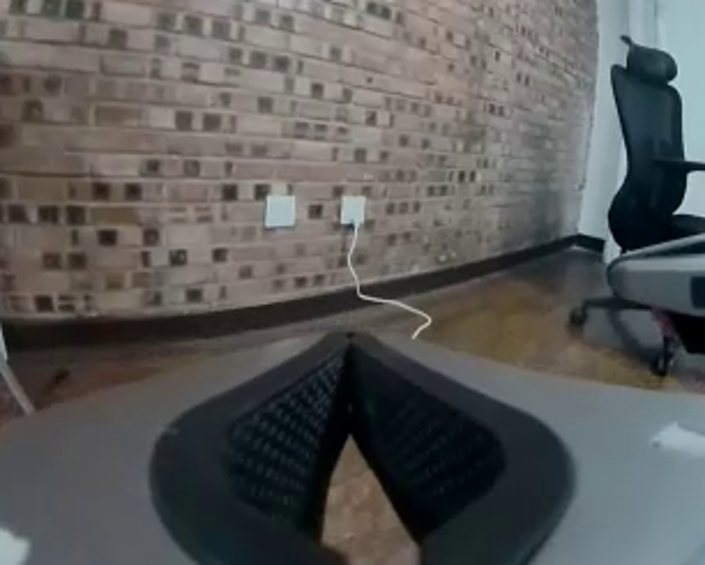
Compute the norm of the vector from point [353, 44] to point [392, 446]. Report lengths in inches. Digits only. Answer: 42.5
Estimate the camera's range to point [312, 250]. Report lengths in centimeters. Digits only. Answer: 109.9
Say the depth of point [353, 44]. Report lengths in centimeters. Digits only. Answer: 87.2
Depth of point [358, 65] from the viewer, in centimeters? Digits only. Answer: 91.1
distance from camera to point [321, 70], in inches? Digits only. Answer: 33.7
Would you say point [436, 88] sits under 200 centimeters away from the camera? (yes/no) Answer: Yes.
